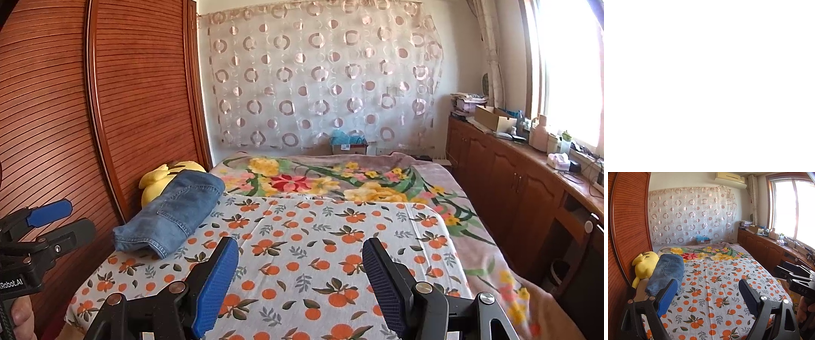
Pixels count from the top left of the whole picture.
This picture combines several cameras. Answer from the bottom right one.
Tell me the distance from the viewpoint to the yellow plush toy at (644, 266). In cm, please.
about 58.1 cm
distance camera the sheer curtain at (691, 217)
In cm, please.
about 192.0 cm
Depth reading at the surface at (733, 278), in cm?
about 42.3 cm
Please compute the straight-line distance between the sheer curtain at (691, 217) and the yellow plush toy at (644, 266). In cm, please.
about 169.7 cm
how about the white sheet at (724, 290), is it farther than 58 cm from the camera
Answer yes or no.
no
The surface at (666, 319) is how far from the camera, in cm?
about 20.3 cm
